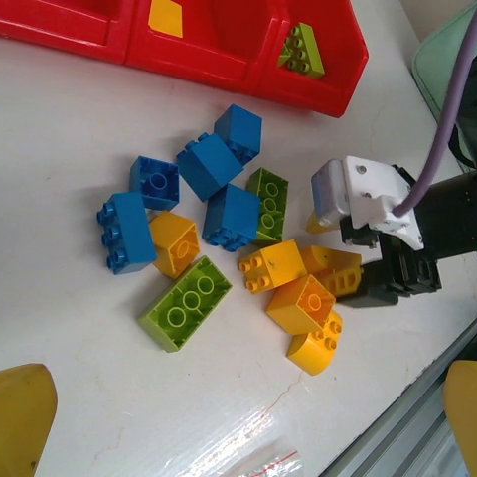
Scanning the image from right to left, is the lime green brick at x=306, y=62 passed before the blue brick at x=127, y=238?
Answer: Yes
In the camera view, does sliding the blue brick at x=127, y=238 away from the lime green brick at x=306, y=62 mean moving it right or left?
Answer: Left
